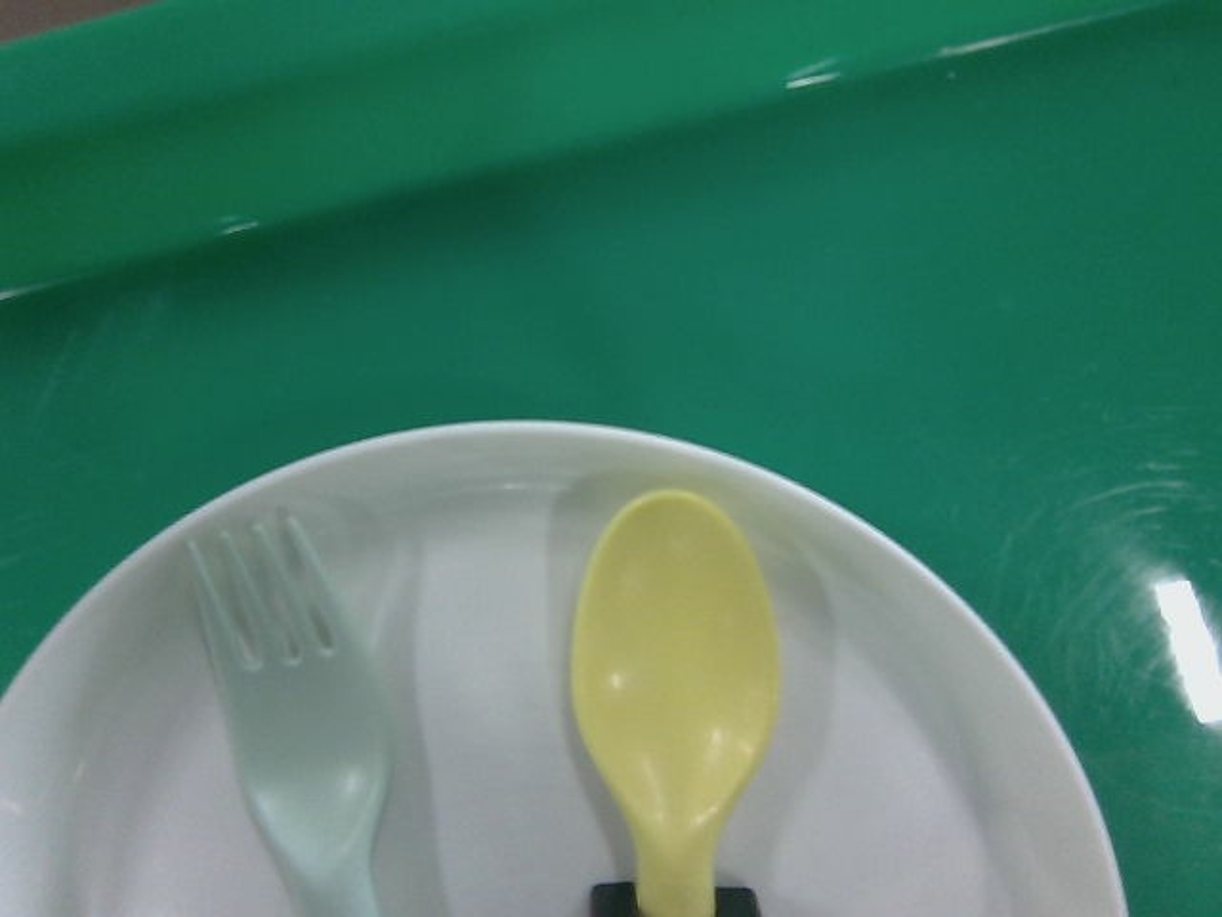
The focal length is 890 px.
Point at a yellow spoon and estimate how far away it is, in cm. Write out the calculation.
Position in the image: (678, 667)
Endpoints: (571, 703), (778, 703)
Span in the image = 778 - 571 = 207 px
Physical span ≈ 3.3 cm
Distance = focal length · physical span / span in the image = 890 · 3.3 / 207 = 14.2 cm
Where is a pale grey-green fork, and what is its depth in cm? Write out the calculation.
Position in the image: (287, 726)
Endpoints: (229, 737), (386, 696)
Span in the image = √((386 - 229)² + (737 - 696)²) = 162 px
Physical span ≈ 2.7 cm
Distance = focal length · physical span / span in the image = 890 · 2.7 / 162 = 14.8 cm
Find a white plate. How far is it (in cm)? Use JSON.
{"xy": [936, 767], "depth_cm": 14.5}
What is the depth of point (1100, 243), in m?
0.152
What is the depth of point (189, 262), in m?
0.153
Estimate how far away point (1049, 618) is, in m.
0.153
